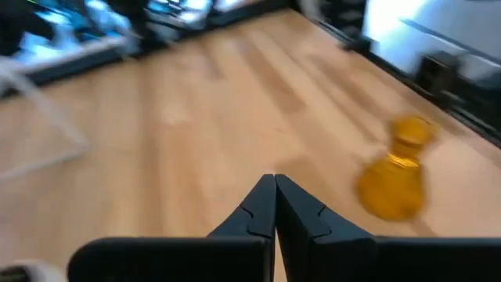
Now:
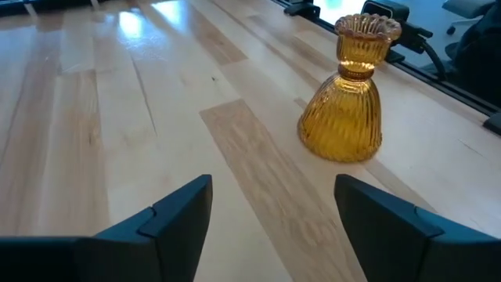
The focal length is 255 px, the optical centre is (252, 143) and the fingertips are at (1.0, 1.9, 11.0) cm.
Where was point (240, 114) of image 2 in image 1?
[305, 170]
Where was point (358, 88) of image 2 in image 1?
[407, 167]
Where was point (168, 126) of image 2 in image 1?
[248, 179]
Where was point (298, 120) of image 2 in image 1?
[354, 177]
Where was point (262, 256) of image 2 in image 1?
out of view
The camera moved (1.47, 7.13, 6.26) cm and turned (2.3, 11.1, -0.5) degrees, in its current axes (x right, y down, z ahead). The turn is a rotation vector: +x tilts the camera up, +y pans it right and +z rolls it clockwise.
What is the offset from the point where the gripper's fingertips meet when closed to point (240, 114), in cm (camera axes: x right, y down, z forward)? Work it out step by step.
Same point in image 1: (305, 170)
Lens distortion: small
With the camera's turn undone = (305, 170) rotated by (-2.3, -11.1, 0.5) degrees = (255, 180)
Parallax in y = 180 - 114 = 66 px
Pixels from centre = 180 - 143 = 37 px
Depth = (focal length * move down - pixels from centre * move ahead) / parallax = (255 * 7.13 - 37 * 6.26) / 66 = (1818.15 - 231.62) / 66 = 1586.53 / 66 = 24.0 cm
Right of the camera = (x - centre x) * depth / focal length = (240 - 252) * 24.0 / 255 = -1.1 cm
Down from the camera = (y - centre y) * depth / focal length = (114 - 143) * 24.0 / 255 = -2.7 cm
From the fingertips = (right, down, depth) - fingertips = (-1.1, -2.7, 24.0) - (1.0, 1.9, 11.0) = (-2.1, -4.6, 13.0) cm
Between the fingers? no
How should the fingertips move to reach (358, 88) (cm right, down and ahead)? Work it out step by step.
Same point in image 1: (407, 167)
Lens distortion: small
With the camera's turn undone = (407, 167) rotated by (-2.3, -11.1, 0.5) degrees = (346, 176)
Parallax in y = 176 - 88 = 88 px
Pixels from centre = 176 - 143 = 33 px
Depth = (focal length * move down - pixels from centre * move ahead) / parallax = (255 * 7.13 - 33 * 6.26) / 88 = (1818.15 - 206.58) / 88 = 1611.57 / 88 = 18.3 cm
Right of the camera = (x - centre x) * depth / focal length = (358 - 252) * 18.3 / 255 = 7.6 cm
Down from the camera = (y - centre y) * depth / focal length = (88 - 143) * 18.3 / 255 = -3.9 cm
From the fingertips = (right, down, depth) - fingertips = (7.6, -3.9, 18.3) - (1.0, 1.9, 11.0) = (6.6, -5.8, 7.3) cm
Between the fingers? no
